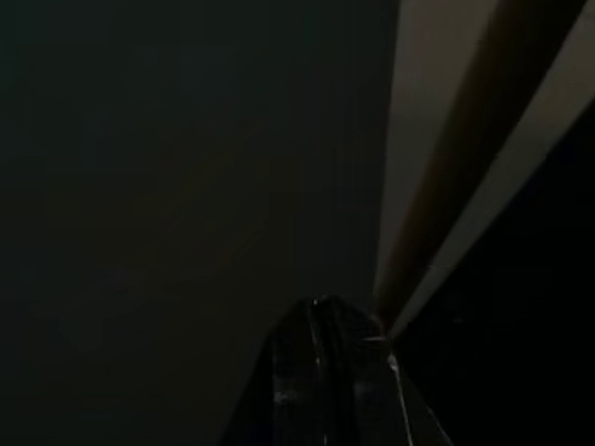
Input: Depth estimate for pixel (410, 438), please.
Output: 7.8 centimetres
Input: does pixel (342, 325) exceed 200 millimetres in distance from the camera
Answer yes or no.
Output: no
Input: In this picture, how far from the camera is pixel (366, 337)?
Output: 9.3 centimetres
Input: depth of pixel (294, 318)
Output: 9.8 centimetres
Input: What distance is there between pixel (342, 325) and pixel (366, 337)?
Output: 0.4 centimetres
